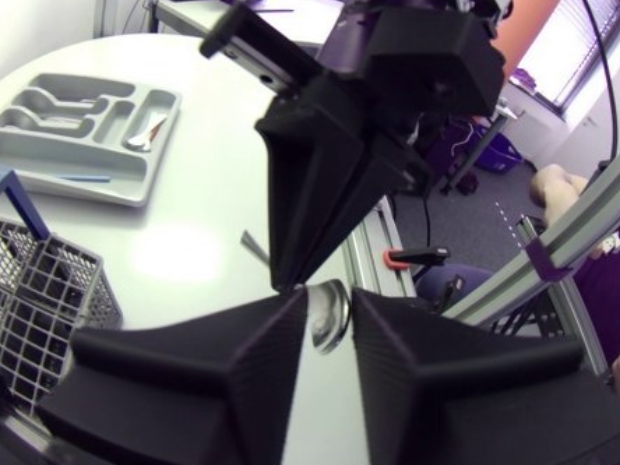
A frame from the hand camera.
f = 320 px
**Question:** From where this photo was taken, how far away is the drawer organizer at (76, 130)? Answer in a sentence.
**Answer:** In camera coordinates, the drawer organizer at (76, 130) has a depth of 407 millimeters.

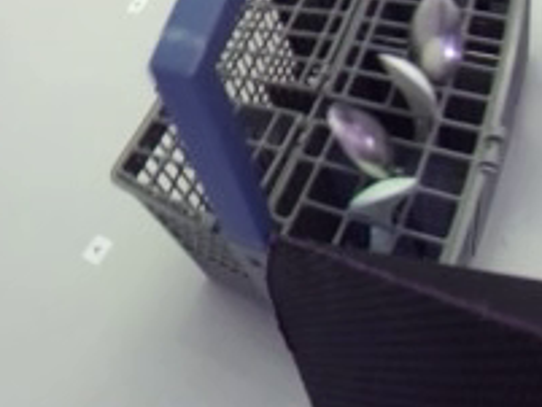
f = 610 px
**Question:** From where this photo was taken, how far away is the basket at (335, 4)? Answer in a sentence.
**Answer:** In camera coordinates, the basket at (335, 4) has a depth of 274 millimeters.

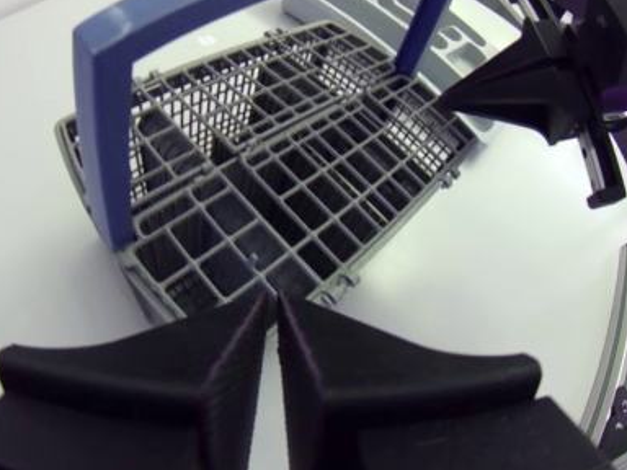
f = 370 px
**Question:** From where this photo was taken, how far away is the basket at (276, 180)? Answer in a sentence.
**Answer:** In camera coordinates, the basket at (276, 180) has a depth of 178 millimeters.

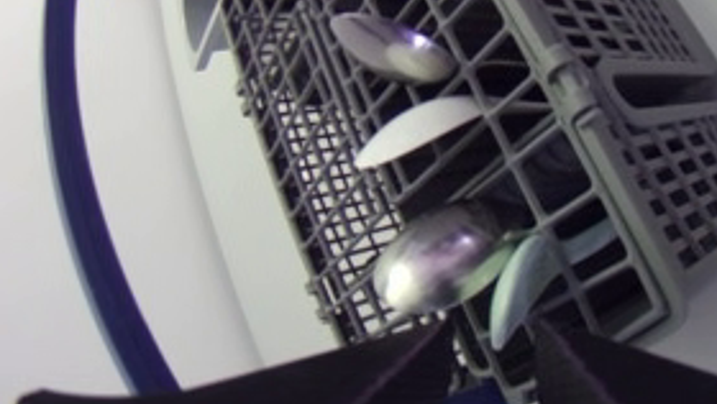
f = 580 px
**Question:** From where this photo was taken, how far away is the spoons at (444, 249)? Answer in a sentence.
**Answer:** In camera coordinates, the spoons at (444, 249) has a depth of 131 millimeters.

